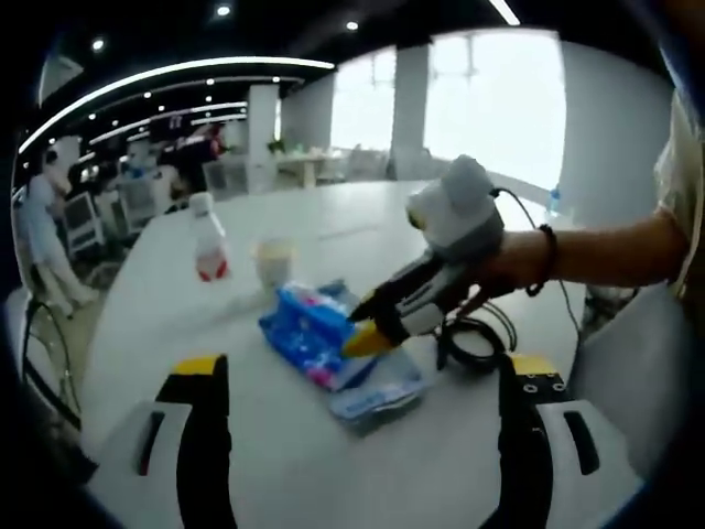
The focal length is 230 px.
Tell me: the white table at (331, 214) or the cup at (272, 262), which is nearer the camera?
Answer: The cup is closest.
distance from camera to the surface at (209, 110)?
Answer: 4.08 m from the camera.
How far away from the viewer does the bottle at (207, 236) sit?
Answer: Maybe 0.25 m.
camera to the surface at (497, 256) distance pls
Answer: Estimated at 0.18 m.
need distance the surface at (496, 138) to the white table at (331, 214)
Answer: 2.18 m or so.
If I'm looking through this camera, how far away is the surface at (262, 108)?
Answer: Estimated at 4.39 m.
